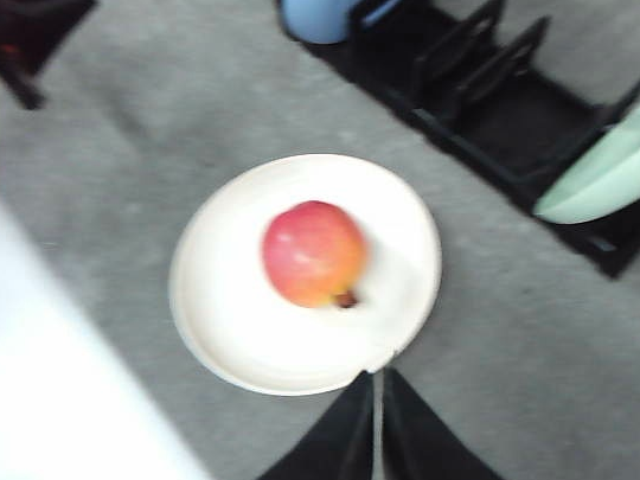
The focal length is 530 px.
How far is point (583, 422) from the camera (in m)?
0.37
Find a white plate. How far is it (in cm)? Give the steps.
Pixel: (273, 346)
Edge pixels: (171, 274), (440, 274)
Apparent size = 440 - 171 = 269 px
Physical size ≈ 20.5 cm
Distance from the camera = focal length * physical size / apparent size = 530 * 20.5 / 269 = 40.4 cm
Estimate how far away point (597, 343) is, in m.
0.40
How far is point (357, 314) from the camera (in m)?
0.41
